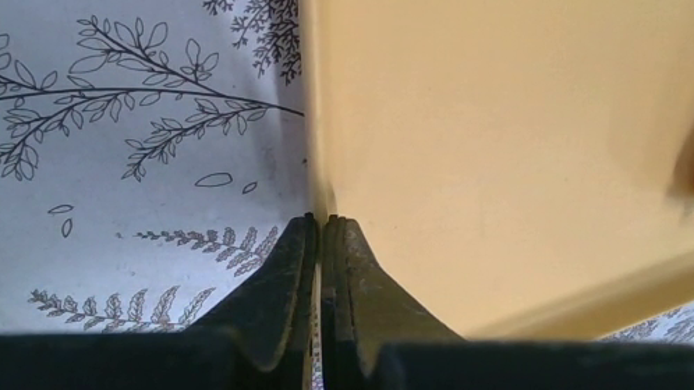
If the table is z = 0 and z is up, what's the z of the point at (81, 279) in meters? 0.000 meters
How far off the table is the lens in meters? 0.113 meters
